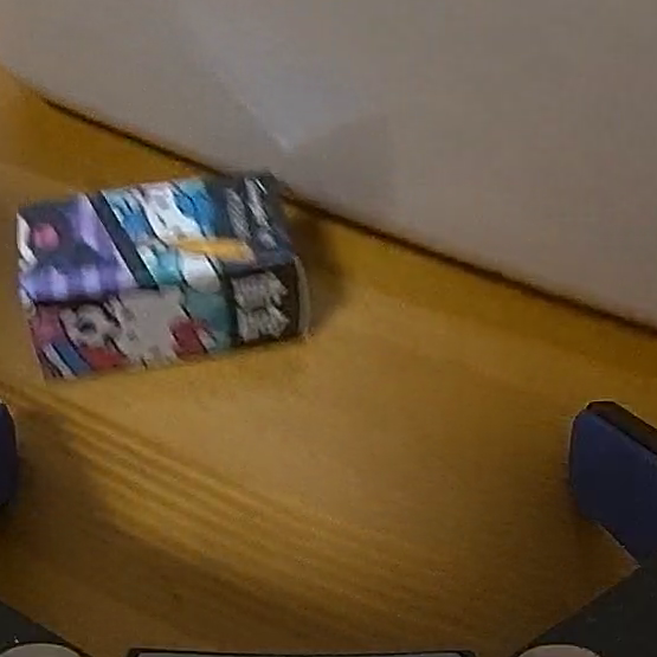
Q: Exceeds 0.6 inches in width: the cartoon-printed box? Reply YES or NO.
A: YES
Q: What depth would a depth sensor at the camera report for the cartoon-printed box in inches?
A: roughly 6.0 inches
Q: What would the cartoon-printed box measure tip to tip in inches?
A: roughly 1.9 inches
